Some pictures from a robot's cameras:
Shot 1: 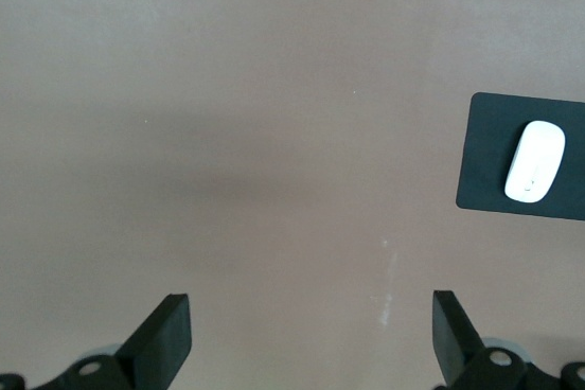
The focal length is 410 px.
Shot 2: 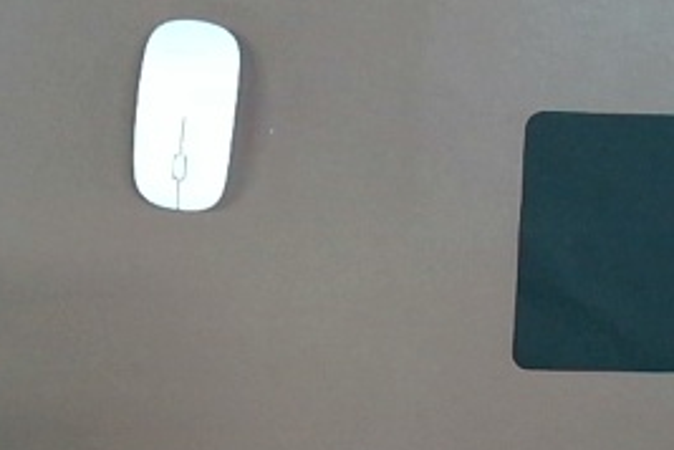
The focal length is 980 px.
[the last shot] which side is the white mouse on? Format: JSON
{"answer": "left"}
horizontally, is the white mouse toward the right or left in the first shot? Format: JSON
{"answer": "right"}
